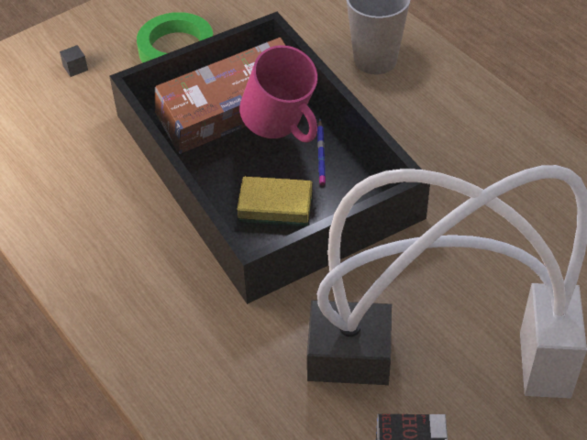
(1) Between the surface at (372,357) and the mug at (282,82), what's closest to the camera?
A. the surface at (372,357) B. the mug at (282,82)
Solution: A. the surface at (372,357)
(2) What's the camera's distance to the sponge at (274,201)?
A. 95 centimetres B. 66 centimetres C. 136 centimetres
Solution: C. 136 centimetres
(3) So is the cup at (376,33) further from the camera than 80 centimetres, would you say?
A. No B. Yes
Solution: B. Yes
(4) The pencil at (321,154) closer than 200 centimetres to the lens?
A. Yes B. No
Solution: A. Yes
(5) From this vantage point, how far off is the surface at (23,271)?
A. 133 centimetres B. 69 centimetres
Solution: A. 133 centimetres
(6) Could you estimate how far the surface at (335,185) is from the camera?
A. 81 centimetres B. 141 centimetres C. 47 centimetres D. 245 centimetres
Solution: B. 141 centimetres
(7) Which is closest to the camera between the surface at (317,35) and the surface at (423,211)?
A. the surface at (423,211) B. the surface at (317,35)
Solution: A. the surface at (423,211)
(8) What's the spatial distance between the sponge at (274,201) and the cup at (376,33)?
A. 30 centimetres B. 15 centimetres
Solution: A. 30 centimetres
